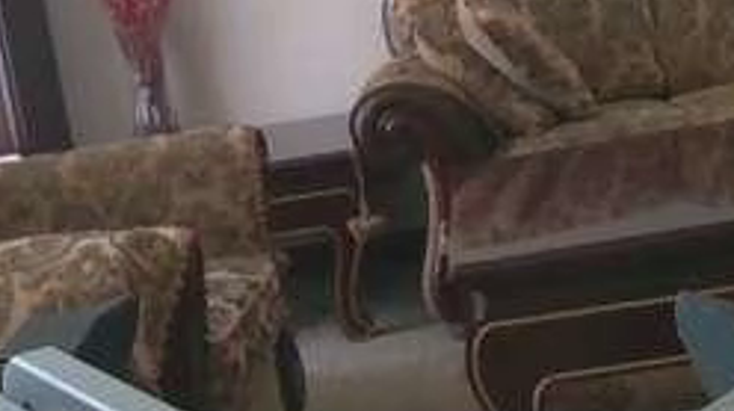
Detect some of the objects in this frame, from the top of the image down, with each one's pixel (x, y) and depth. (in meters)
1. glass vase: [152, 110], 3.601 m
2. wooden side table: [315, 187], 2.969 m

